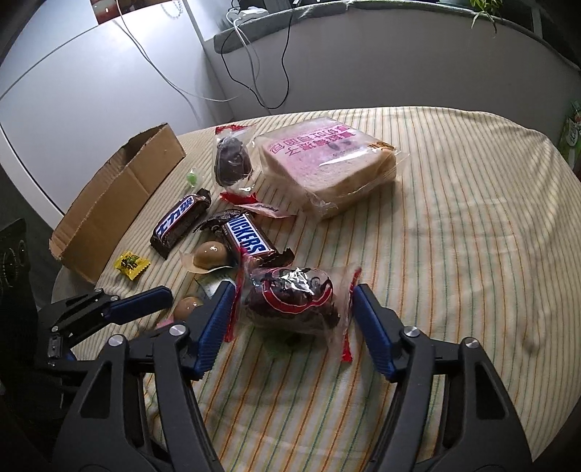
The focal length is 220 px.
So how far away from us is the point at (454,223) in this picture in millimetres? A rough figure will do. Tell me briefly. It's roughly 130 mm from the lens.
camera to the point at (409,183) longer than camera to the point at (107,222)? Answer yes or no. no
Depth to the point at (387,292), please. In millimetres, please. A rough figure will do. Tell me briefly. That's 119 mm.
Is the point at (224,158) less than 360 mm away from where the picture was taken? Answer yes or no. yes
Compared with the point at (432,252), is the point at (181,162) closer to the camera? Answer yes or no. no
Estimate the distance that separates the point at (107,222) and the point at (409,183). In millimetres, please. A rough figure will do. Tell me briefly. Roughly 329 mm in a straight line.
